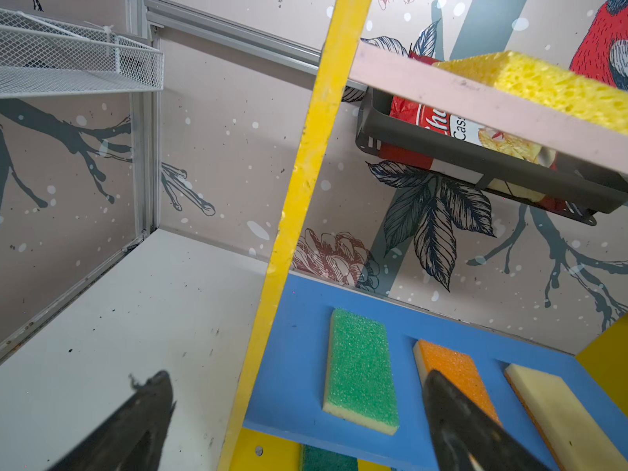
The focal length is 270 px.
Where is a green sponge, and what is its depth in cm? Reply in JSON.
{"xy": [359, 388], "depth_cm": 26.1}
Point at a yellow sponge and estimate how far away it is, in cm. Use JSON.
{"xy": [513, 72], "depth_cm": 11.6}
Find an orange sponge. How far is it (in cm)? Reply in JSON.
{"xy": [453, 364], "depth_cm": 31.6}
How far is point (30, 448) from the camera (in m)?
0.284
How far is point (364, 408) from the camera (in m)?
0.246
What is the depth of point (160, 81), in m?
0.418
